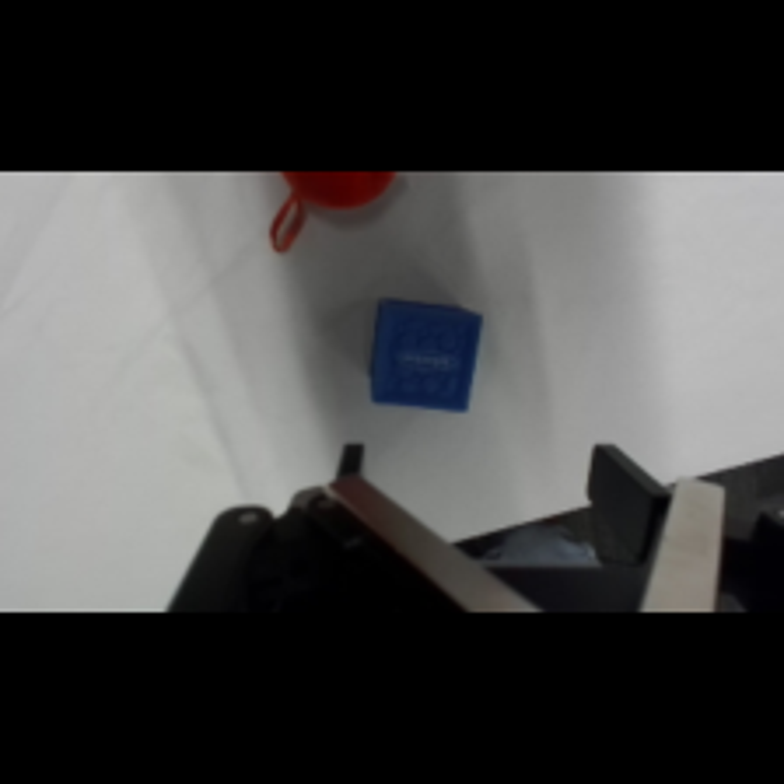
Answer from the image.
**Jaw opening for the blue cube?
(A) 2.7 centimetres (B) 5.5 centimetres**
B

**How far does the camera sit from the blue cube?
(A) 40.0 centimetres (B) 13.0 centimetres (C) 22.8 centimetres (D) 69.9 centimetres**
C

